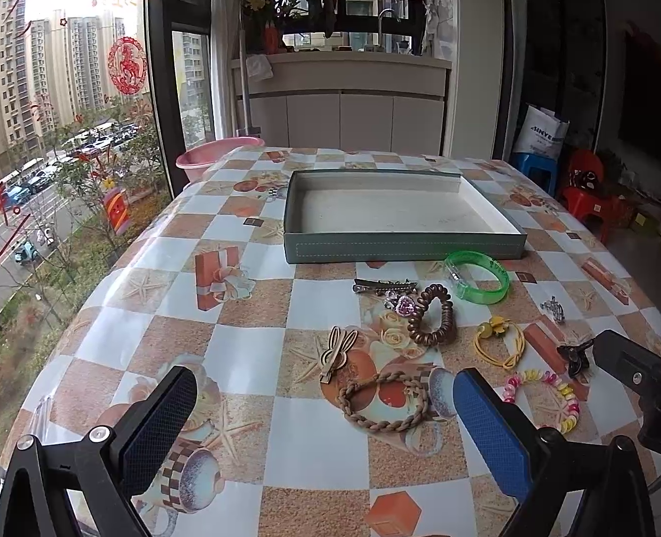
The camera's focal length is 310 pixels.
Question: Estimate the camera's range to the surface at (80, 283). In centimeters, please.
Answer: Around 75.8 cm.

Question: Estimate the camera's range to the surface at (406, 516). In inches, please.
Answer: Around 5.1 in.

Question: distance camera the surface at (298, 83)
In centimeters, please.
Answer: Around 142.0 cm.

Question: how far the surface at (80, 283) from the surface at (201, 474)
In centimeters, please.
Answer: Around 95.9 cm.

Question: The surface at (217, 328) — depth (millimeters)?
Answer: Around 248 mm.

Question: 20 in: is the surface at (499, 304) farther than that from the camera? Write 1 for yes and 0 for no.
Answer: 0

